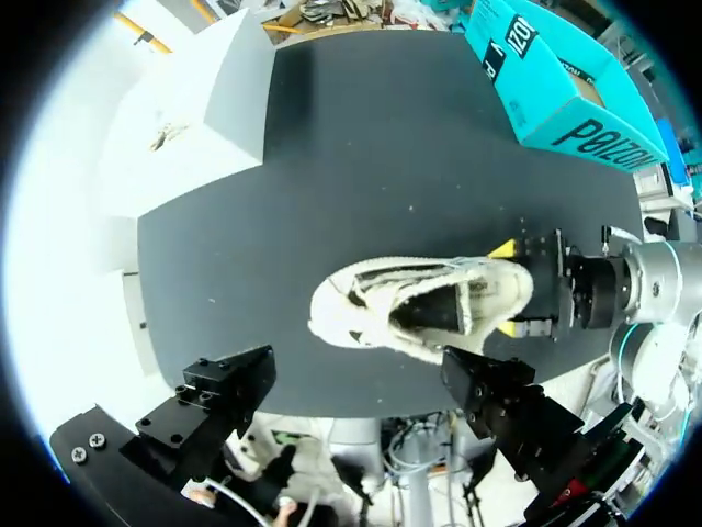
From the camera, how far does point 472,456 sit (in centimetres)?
71.3

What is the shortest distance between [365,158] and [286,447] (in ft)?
5.102

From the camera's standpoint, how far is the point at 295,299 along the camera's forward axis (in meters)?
0.300

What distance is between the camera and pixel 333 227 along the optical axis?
29.0cm

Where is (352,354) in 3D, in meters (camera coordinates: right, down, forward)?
(-0.012, 0.109, 0.297)

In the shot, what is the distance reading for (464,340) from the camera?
21.0cm

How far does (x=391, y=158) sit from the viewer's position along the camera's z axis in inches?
10.88

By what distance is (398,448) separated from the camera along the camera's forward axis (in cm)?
85.4

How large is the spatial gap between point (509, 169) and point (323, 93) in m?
0.301

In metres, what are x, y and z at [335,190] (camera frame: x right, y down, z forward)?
(-0.034, -0.106, 0.287)

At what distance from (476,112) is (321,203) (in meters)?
0.274

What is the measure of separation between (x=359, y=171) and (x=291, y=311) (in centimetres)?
20.6

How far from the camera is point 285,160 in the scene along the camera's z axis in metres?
0.290

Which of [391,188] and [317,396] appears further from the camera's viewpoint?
[317,396]

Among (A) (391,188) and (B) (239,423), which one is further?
(A) (391,188)

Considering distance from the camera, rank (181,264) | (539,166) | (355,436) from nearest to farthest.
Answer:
(539,166) < (181,264) < (355,436)

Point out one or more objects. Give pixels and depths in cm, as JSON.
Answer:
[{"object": "shoe", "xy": [422, 313], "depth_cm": 27.9}]

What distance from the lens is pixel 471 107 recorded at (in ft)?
0.842
